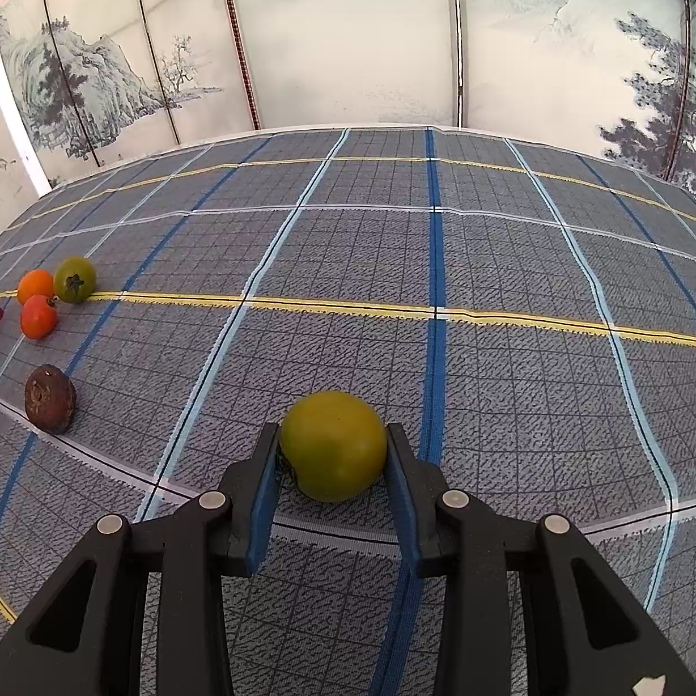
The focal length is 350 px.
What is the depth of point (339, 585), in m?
0.098
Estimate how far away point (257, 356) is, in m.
0.168
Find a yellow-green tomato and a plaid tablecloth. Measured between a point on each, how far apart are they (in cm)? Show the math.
Yellow-green tomato: pixel (332, 444), depth ≈ 10.1 cm
Plaid tablecloth: pixel (504, 385), depth ≈ 14.1 cm
Gap in the image plane ≈ 7.7 cm
Depth gap = 14.1 - 10.1 = 4.0 cm
Distance = √(gap in the image plane² + depth gap²) = √(7.7² + 4.0²) = 8.7 cm
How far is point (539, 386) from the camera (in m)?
0.137
